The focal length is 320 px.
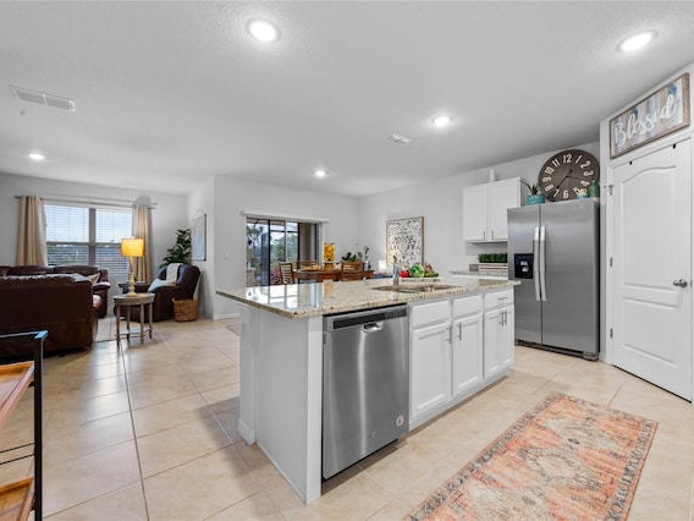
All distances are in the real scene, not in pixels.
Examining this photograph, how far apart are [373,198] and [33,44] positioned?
564 cm

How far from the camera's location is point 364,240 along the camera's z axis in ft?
24.3

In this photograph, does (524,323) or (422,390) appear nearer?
(422,390)

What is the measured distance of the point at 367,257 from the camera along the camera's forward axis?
24.0 ft

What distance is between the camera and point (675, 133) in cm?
244

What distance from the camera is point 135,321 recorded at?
18.9ft

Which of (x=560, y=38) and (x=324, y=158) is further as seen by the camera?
(x=324, y=158)

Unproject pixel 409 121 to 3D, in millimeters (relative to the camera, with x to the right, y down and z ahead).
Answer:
(663, -1445, 3337)

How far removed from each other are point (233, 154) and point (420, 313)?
3.64 metres

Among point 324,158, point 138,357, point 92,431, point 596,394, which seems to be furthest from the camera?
point 324,158

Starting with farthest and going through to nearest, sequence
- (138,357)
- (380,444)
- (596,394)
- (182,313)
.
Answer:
(182,313), (138,357), (596,394), (380,444)

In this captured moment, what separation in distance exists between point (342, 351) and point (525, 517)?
106 centimetres

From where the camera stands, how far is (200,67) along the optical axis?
2438mm

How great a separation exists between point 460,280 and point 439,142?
182 cm

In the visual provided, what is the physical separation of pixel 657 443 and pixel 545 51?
259cm

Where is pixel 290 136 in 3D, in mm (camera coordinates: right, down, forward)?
(-649, -1440, 3780)

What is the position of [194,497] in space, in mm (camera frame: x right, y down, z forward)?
(-705, 1102, 1540)

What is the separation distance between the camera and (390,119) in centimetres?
329

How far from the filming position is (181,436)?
2.06 metres

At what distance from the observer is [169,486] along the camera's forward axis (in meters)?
1.62

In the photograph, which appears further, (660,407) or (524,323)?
(524,323)

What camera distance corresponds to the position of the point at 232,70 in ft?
8.07

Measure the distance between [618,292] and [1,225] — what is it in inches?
352
